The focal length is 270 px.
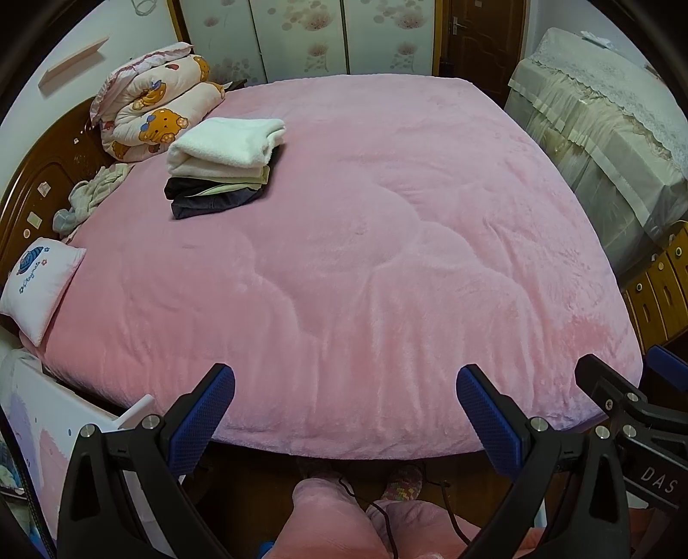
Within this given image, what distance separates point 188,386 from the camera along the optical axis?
38.7 cm

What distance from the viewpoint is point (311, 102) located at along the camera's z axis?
933mm

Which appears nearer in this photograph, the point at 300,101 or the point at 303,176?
the point at 303,176

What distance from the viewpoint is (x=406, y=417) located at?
1.127 ft

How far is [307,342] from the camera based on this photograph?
1.352 feet

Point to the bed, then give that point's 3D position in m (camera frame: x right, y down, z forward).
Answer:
(387, 258), at (0.083, -0.060, 0.472)

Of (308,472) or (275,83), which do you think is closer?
(308,472)

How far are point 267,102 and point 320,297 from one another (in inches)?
44.66

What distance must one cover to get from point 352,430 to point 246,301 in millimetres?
282

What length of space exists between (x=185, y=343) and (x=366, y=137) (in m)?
0.729

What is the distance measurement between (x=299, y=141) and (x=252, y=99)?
0.706 m

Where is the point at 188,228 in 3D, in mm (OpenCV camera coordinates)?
(-381, -156, 573)

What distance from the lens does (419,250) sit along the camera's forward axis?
476 mm

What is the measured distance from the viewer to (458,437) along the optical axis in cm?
32.9

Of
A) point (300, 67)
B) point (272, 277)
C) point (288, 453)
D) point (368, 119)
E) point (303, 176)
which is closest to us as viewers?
point (288, 453)

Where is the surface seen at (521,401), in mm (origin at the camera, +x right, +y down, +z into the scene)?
(289, 177, 327)

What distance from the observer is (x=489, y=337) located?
0.382 meters

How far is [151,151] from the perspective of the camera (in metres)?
0.884
